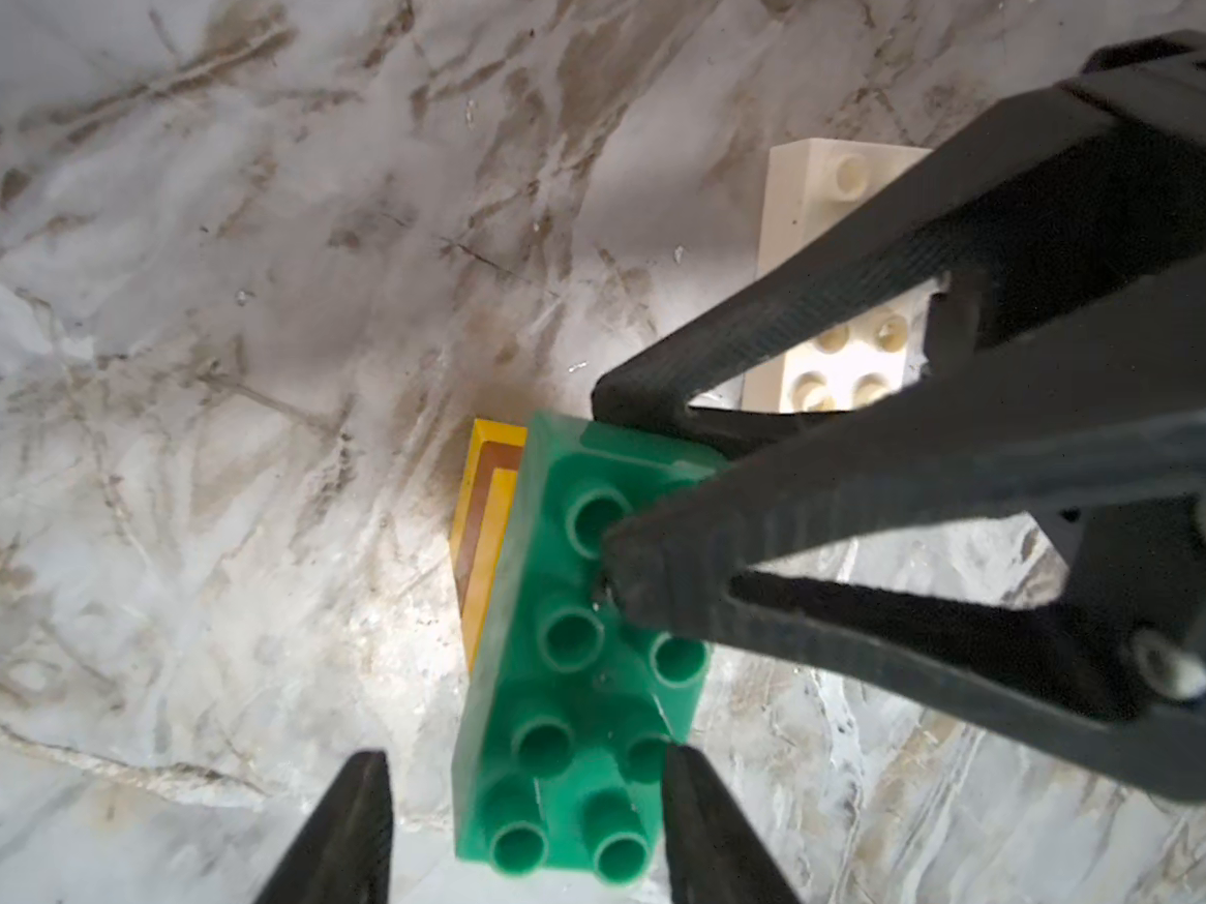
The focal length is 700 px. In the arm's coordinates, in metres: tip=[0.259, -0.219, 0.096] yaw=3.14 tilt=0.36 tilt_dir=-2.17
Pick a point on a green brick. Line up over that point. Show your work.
Green brick: pixel (582, 657)
Spot straight below the gripper: (526, 763)
Error right in the picture ≈ 0.008 m
Error up in the picture ≈ 0.015 m
Picture right, in the arm's axes = (cos(yaw), sin(yaw)) = (cos(3.14), sin(3.14)) = (-1.000, 0.002)
Picture up, in the arm's axes = (-sin(yaw), cos(yaw)) = (-0.002, -1.000)
Move = error right × picture right + error up × picture up = 0.008 × (-1.000, 0.002) + 0.015 × (-0.002, -1.000) = (-0.008, -0.015) m
New position = tip + move = (0.259, -0.219) + (-0.008, -0.015) = (0.251, -0.234) m
Length of the move = √((-0.008)² + (-0.015)²) = 0.017 m
Lined up before the move (within 0.02 m)? 0.017 < 0.02, so yes
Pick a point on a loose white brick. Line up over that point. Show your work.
Loose white brick: pixel (796, 205)
Spot straight below the gripper: (526, 763)
Error right in the picture ≈ 0.076 m
Error up in the picture ≈ 0.076 m
Picture right, in the arm's axes = (cos(yaw), sin(yaw)) = (cos(3.14), sin(3.14)) = (-1.000, 0.002)
Picture up, in the arm's axes = (-sin(yaw), cos(yaw)) = (-0.002, -1.000)
Move = error right × picture right + error up × picture up = 0.076 × (-1.000, 0.002) + 0.076 × (-0.002, -1.000) = (-0.076, -0.076) m
New position = tip + move = (0.259, -0.219) + (-0.076, -0.076) = (0.183, -0.295) m
Length of the move = √((-0.076)² + (-0.076)²) = 0.107 m
Lined up before the move (within 0.02 m)? 0.107 ≥ 0.02, so no
